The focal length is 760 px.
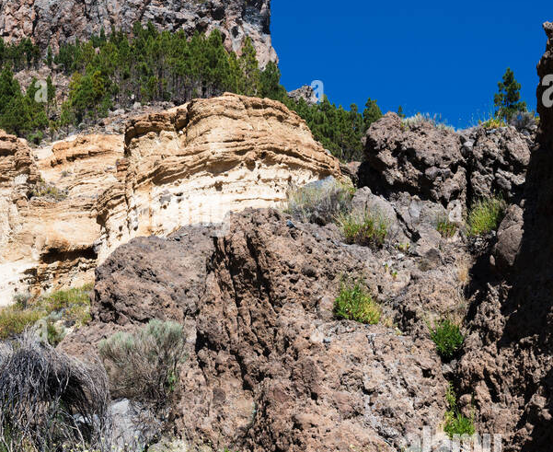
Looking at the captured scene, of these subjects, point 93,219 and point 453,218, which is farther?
point 93,219

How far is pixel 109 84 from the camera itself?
6058 cm

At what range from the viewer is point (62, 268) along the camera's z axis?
28.4m

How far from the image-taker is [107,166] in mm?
31777

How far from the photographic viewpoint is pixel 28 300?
2674 cm

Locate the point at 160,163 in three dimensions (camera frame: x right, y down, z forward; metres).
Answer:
(-3.82, -2.06, 24.80)

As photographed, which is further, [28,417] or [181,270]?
[181,270]

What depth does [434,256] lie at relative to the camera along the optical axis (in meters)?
9.73

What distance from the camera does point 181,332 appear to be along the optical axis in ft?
35.7

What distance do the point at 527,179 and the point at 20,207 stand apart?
79.5 feet

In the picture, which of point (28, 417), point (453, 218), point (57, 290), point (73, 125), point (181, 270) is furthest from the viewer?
point (73, 125)

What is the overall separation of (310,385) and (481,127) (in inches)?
229

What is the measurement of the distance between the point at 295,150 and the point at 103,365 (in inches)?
591

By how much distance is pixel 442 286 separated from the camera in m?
8.89

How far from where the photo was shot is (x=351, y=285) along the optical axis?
8.81 metres

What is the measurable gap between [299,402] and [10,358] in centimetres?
379

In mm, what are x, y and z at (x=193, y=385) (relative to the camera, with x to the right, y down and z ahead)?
(-1024, 1967, 9275)

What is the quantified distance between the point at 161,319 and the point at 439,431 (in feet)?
17.5

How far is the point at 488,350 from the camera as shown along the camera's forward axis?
7974mm

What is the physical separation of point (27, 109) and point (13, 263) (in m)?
26.1

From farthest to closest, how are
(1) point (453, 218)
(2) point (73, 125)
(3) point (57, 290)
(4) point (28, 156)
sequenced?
(2) point (73, 125), (4) point (28, 156), (3) point (57, 290), (1) point (453, 218)

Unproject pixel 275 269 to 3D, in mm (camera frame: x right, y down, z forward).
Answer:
(-22, 503, 8861)

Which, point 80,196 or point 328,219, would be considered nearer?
point 328,219
